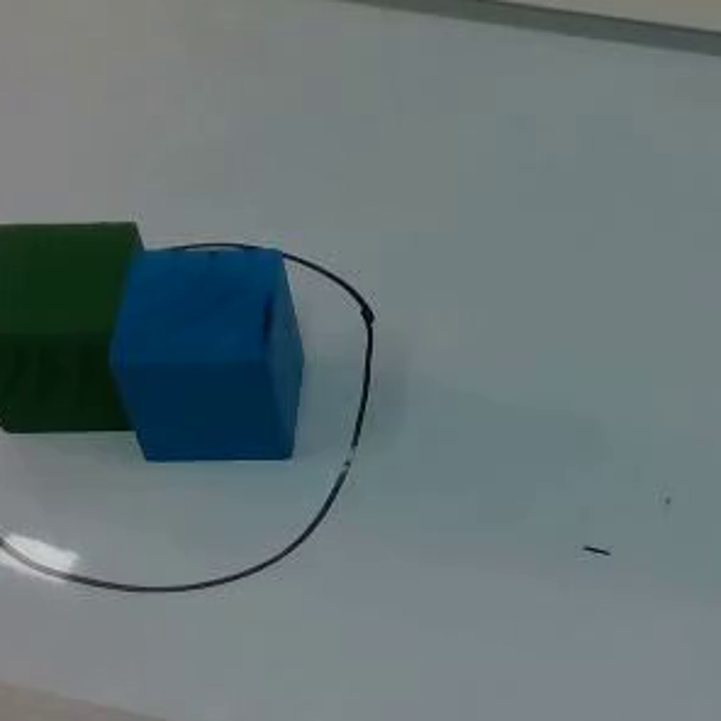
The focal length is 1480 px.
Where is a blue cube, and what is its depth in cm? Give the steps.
Position in the image: (208, 347)
Endpoints: (207, 249), (207, 459)
Apparent size = 459 − 249 = 210 px
Physical size ≈ 6.6 cm
Distance from the camera = focal length × physical size ÷ apparent size = 1480 × 6.6 ÷ 210 = 46.5 cm
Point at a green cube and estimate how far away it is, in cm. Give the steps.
Position in the image: (45, 291)
Endpoints: (49, 225), (49, 429)
Apparent size = 429 − 225 = 204 px
Physical size ≈ 6.6 cm
Distance from the camera = focal length × physical size ÷ apparent size = 1480 × 6.6 ÷ 204 = 47.9 cm
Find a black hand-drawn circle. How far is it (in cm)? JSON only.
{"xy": [366, 310], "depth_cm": 53.0}
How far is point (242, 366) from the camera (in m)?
0.445
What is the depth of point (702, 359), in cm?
51.1
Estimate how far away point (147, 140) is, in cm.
59.6
